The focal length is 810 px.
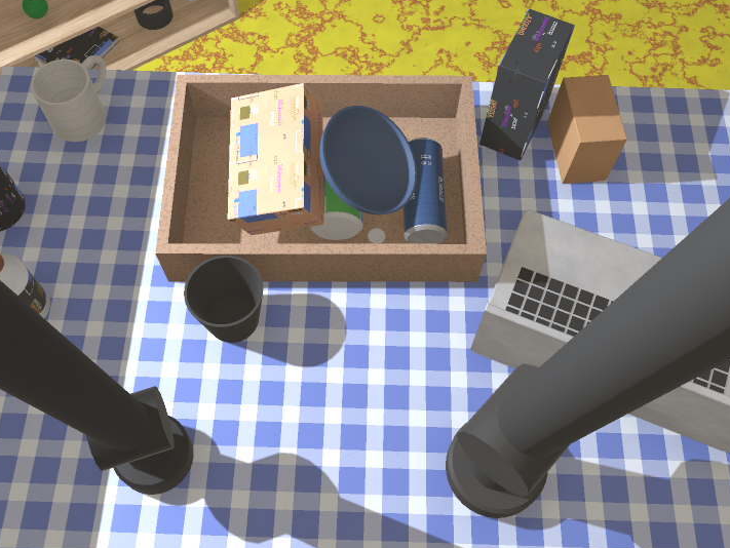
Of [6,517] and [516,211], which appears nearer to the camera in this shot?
[6,517]

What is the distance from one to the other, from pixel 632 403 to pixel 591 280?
499 millimetres

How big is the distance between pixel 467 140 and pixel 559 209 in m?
0.156

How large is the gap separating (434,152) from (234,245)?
0.282 metres

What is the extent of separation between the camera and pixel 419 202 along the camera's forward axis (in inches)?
38.56

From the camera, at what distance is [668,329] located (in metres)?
0.407

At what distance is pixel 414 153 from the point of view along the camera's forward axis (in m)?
1.013

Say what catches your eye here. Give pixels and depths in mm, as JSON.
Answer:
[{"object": "can", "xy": [426, 196], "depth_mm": 982}, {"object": "box", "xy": [525, 83], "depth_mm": 946}, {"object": "mug", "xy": [65, 86], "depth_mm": 1077}, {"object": "bowl", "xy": [368, 160], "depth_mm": 997}]

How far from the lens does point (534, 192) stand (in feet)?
3.454

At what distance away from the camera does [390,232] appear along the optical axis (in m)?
1.020

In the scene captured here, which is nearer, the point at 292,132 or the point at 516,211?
the point at 292,132

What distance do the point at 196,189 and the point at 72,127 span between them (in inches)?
7.18

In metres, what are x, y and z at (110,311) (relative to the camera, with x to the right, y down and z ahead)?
(-0.307, 0.045, 0.970)

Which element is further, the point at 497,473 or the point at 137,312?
the point at 137,312

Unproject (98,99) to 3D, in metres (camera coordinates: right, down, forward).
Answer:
(-0.352, -0.231, 1.058)

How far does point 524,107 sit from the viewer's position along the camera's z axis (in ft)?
3.220

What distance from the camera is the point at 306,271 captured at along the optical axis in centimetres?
96.5

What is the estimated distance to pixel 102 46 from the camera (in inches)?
81.53
